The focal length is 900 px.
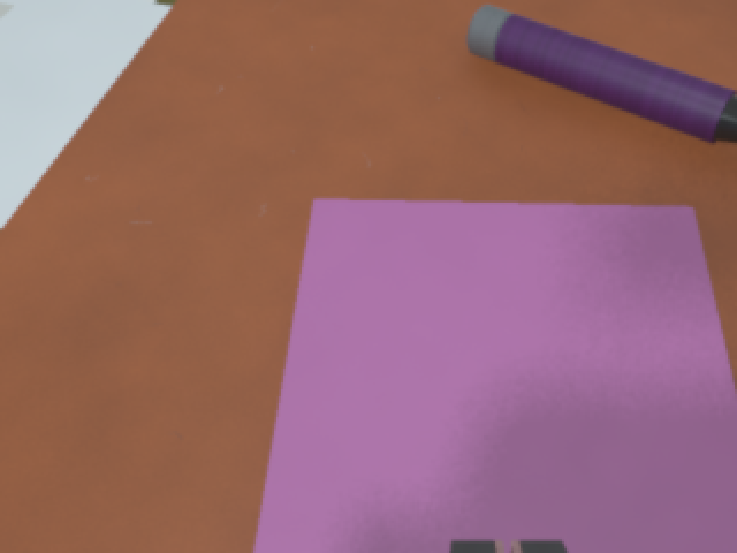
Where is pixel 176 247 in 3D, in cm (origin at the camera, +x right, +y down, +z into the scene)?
(-5.2, -0.8, 24.9)

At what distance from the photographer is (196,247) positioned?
24.9cm

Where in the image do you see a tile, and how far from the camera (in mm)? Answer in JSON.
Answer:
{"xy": [510, 395], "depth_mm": 206}

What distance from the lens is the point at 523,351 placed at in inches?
8.44

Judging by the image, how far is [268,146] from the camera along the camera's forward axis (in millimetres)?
276

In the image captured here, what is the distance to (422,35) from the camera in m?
0.312

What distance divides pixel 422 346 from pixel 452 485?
0.038 metres

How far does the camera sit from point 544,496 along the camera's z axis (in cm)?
18.9

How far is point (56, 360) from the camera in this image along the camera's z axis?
225 millimetres

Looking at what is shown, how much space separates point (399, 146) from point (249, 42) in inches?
3.01

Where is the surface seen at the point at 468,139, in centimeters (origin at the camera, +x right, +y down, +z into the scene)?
(3.1, -4.2, 27.4)

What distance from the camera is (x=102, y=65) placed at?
0.309 meters

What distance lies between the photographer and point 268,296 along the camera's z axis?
0.236 meters

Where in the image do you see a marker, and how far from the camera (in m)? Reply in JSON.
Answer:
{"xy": [625, 81], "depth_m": 0.268}
